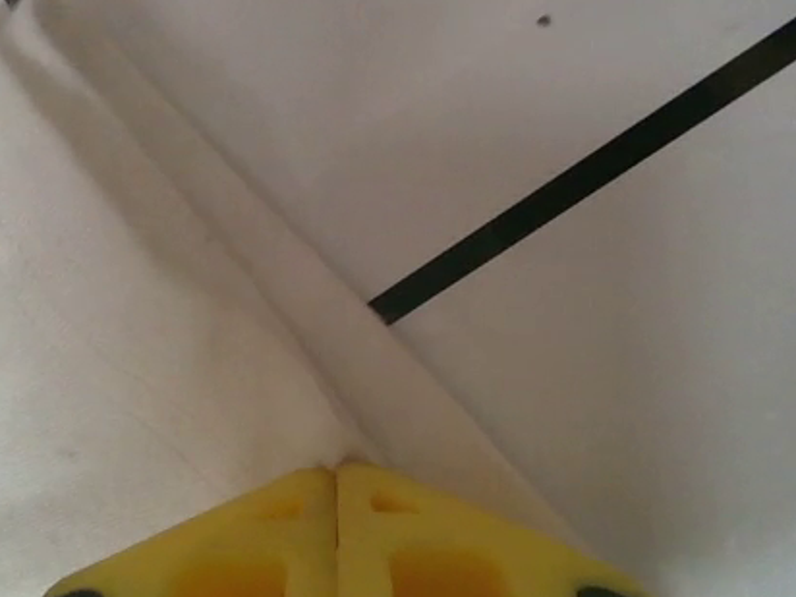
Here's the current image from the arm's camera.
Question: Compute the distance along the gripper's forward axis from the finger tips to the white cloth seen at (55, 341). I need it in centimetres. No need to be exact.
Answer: 2 cm

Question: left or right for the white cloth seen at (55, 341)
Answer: left

